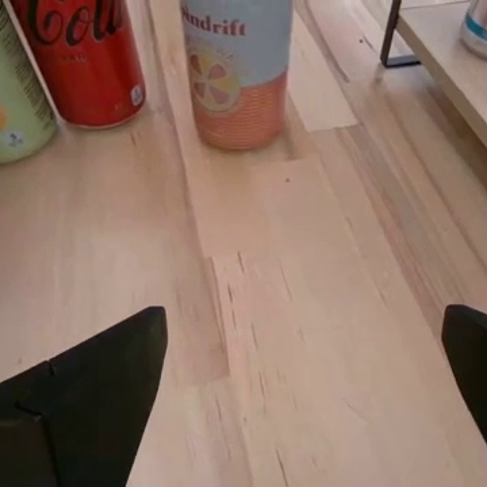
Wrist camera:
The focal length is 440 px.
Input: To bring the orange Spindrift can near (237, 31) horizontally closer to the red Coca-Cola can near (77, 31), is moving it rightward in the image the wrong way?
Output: yes
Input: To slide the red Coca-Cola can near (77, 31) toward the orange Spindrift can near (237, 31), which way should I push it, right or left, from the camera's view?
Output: right
